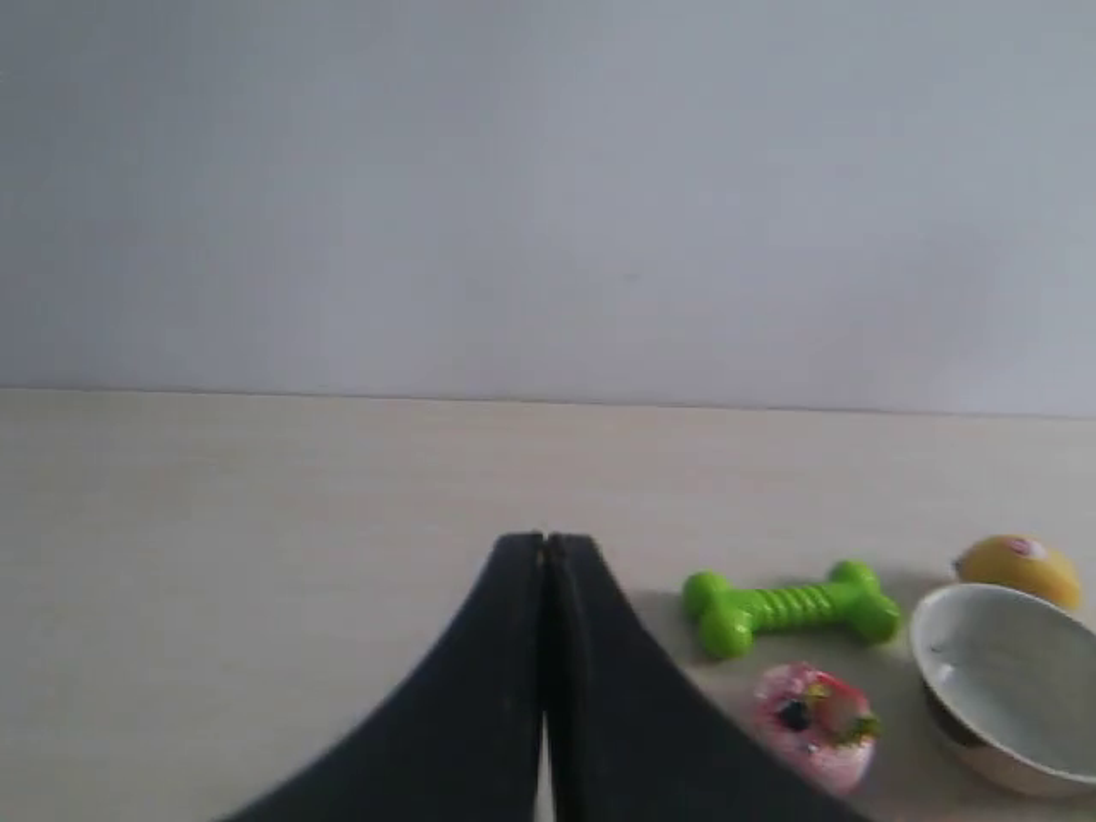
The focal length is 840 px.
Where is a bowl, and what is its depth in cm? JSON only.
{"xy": [1012, 679], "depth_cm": 51.7}
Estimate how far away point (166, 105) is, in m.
0.569
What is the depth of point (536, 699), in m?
0.087
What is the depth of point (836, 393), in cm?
75.8
